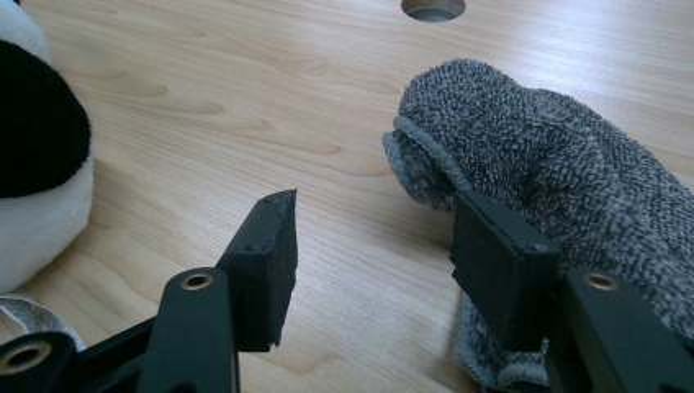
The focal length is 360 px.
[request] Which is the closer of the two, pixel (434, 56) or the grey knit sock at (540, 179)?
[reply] the grey knit sock at (540, 179)
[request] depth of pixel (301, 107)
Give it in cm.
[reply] 22.3 cm
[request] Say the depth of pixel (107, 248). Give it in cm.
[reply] 17.7 cm
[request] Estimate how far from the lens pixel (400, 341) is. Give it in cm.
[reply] 14.4 cm
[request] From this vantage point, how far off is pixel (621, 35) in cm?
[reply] 24.1 cm
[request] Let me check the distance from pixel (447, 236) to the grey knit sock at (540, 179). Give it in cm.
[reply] 5.3 cm
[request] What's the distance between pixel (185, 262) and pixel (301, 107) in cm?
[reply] 11.4 cm
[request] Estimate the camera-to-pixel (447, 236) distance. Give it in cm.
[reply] 16.7 cm
